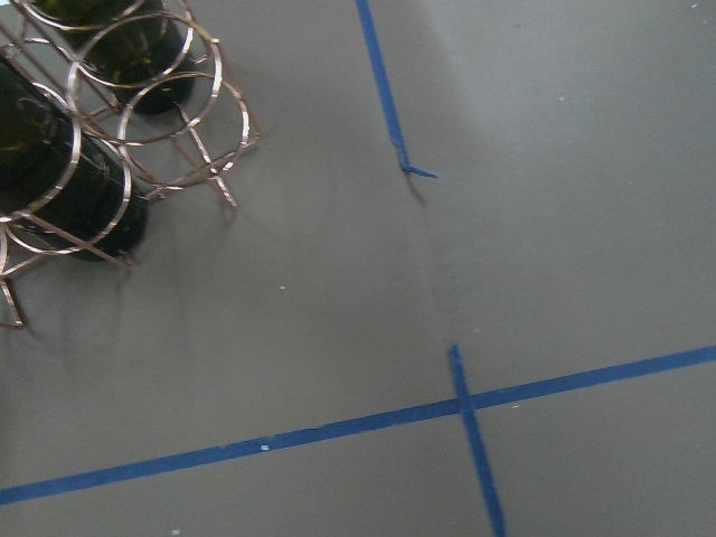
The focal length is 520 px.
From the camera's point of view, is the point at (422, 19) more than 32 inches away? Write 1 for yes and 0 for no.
0

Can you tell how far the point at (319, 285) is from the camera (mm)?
Close to 375 millimetres.

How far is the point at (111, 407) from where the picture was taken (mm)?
Maybe 358 millimetres.

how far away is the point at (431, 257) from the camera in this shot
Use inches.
Somewhere near 14.8 inches.

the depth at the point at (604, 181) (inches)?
I'd estimate 15.2 inches.

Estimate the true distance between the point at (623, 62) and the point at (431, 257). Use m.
~0.225 metres

